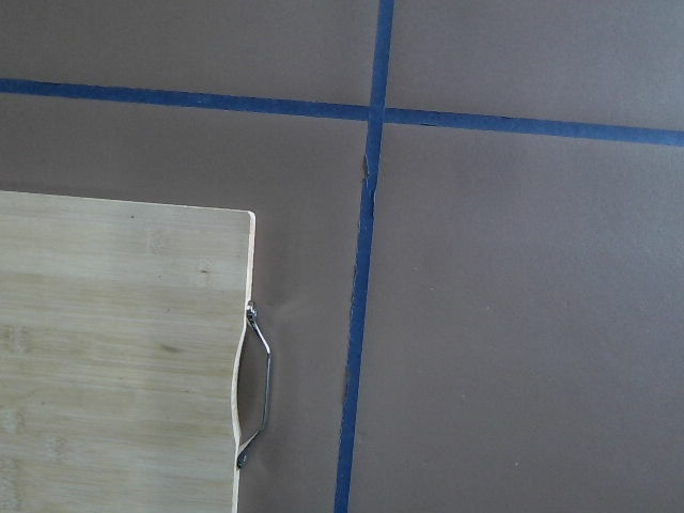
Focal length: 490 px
The actual distance between the spot at (57, 324) and the spot at (149, 208) is close to 10.2 centimeters.
In this image, the depth of the spot at (149, 208) is roughly 33.3 centimeters.
Looking through the camera, the spot at (190, 142) is about 34.4 centimeters away.
